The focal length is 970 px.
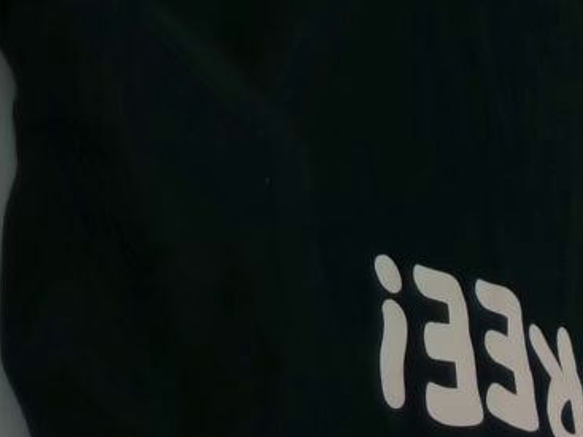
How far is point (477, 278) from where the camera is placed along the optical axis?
0.364 meters

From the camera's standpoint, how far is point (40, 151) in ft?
0.712

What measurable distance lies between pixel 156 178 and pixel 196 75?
0.113ft

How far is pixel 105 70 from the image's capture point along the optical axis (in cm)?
21.7

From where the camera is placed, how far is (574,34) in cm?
51.0

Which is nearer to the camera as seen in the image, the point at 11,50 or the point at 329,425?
the point at 11,50

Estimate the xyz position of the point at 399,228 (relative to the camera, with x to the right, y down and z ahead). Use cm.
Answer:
(3.7, 0.3, 33.4)

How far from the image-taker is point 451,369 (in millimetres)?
331

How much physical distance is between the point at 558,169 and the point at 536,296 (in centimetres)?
7.8

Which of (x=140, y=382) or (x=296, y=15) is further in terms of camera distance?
(x=296, y=15)

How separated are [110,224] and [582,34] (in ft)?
1.220

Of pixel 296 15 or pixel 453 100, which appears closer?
pixel 296 15

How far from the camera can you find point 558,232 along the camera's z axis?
0.428m

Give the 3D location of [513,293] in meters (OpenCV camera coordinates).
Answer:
(0.086, 0.029, 0.382)

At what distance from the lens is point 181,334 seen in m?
0.228

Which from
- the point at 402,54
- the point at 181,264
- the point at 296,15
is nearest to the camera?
the point at 181,264

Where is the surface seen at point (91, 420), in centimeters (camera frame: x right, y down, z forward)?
(-4.2, 4.3, 20.4)

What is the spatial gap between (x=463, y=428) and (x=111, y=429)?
15.4 centimetres

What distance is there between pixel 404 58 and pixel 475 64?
0.188 feet

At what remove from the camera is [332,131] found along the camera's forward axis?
320mm

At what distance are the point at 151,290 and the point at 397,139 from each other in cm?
15.4

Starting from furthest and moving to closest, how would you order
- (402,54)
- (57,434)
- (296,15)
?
1. (402,54)
2. (296,15)
3. (57,434)

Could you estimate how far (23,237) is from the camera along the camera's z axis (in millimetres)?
210
